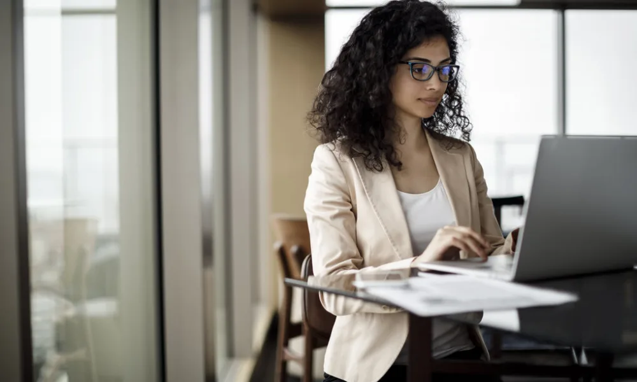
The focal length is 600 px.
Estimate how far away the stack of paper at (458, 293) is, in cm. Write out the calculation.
Endpoints: (365, 286), (577, 298)
True size: about 34.4 cm
Size in pixels = sqrt((577 - 365)^2 + (298 - 286)^2) = 212 px
Depth = focal length * true size / size in pixels = 600 * 34.4 / 212 = 97.4 cm
